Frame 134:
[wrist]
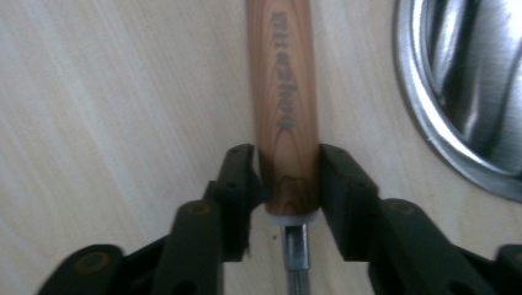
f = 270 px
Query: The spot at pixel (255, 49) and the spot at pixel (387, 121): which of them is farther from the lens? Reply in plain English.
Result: The more distant is the spot at pixel (387, 121).
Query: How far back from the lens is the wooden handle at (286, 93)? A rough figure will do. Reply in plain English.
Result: Its depth is about 3 inches.
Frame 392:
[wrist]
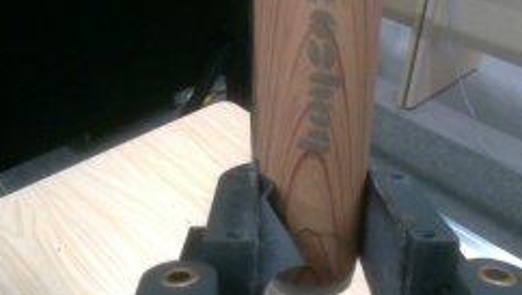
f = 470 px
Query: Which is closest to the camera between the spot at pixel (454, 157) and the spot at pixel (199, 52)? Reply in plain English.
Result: It looks like the spot at pixel (199, 52) is nearer.
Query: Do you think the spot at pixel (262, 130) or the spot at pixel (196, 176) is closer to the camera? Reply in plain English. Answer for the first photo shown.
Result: Should be the spot at pixel (262, 130).
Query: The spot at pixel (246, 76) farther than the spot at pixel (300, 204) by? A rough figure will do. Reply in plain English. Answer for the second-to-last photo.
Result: Roughly 1 inch farther from the camera.
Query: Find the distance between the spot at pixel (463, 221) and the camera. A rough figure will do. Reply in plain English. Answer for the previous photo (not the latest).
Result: Roughly 5 inches.
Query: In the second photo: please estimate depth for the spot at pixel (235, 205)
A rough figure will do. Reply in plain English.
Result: The depth is 3 inches.
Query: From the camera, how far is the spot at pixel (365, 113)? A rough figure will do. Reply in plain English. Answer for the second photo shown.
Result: I'd estimate 4 inches.
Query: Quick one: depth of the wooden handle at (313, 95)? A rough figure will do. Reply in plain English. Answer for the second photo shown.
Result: It's 4 inches away.
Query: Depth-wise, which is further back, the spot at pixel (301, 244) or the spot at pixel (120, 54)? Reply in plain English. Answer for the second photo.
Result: The spot at pixel (120, 54) is the more distant one.
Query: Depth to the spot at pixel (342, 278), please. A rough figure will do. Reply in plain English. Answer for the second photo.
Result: 4 inches or so.
